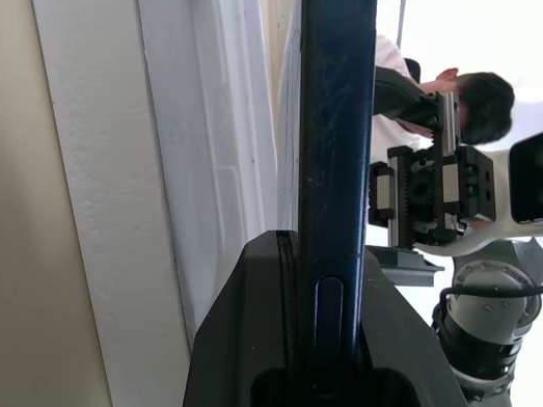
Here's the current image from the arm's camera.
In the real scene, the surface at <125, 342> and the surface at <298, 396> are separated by 6 cm, point to point.
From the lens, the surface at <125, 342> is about 10 cm away.
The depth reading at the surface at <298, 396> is 6 cm.
